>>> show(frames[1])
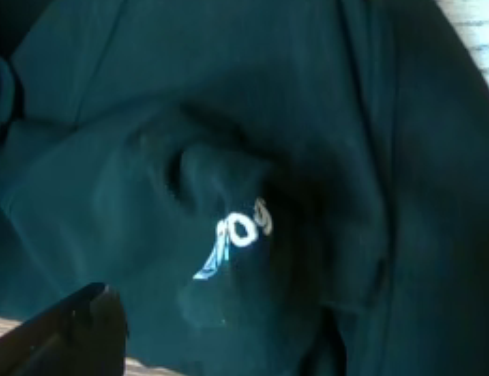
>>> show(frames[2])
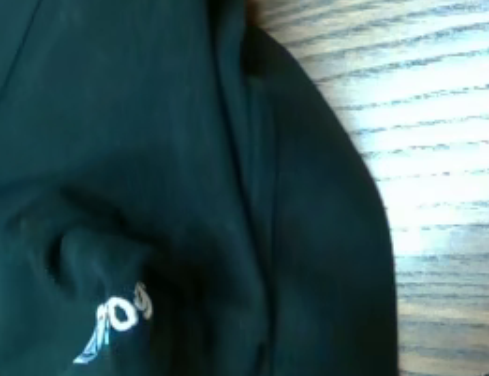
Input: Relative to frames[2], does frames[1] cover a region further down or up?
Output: Down.
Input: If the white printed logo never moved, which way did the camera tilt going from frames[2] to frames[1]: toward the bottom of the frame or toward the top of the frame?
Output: Toward the bottom of the frame.
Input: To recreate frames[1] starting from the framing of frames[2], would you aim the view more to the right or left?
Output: Left.
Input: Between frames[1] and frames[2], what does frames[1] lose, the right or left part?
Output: Right.
